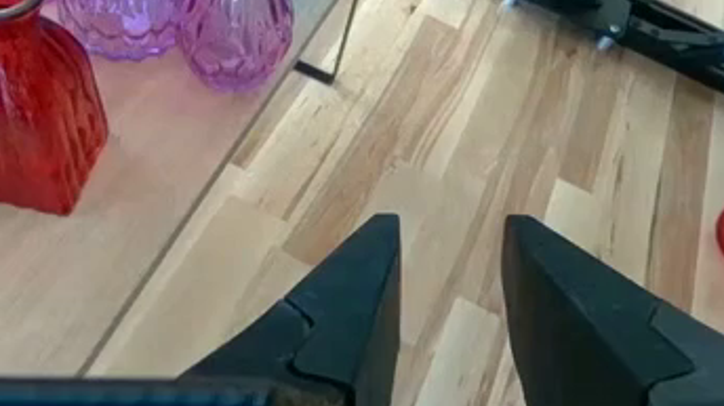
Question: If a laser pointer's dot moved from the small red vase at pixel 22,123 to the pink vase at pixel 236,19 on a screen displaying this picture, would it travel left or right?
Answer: Right

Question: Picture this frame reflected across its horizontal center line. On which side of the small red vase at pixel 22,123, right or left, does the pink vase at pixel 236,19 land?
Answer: Right

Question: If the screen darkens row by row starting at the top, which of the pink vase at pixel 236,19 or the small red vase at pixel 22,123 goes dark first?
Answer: The pink vase

